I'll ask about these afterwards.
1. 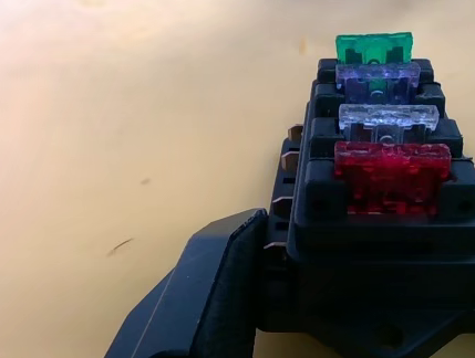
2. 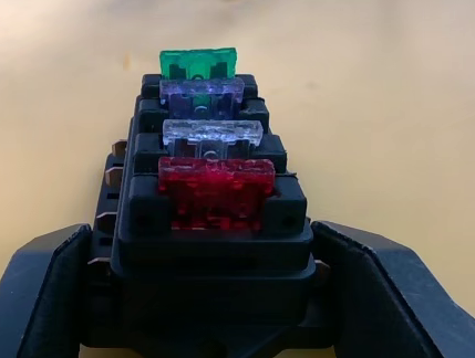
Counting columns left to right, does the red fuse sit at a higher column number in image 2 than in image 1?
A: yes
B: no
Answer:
B
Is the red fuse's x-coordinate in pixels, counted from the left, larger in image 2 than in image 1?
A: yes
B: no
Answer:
B
